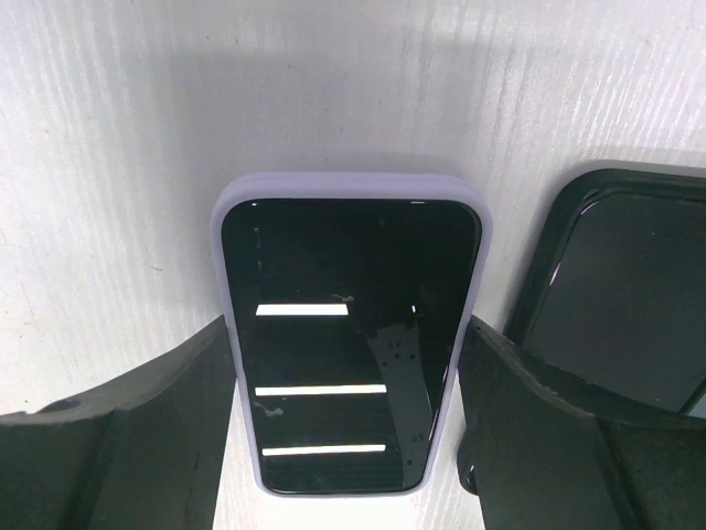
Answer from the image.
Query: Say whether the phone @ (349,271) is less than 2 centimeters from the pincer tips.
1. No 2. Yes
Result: 1
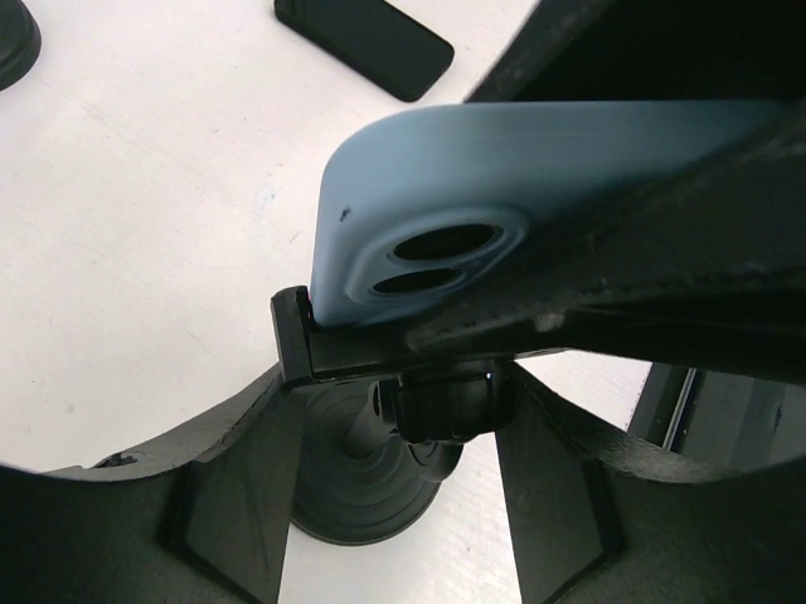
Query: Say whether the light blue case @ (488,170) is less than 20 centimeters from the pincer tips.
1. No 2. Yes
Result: 2
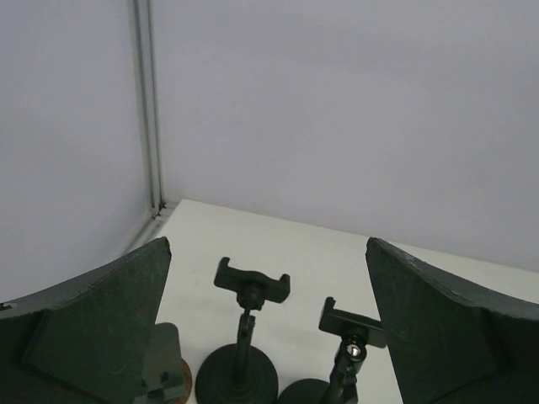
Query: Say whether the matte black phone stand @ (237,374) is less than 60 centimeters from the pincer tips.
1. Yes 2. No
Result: 1
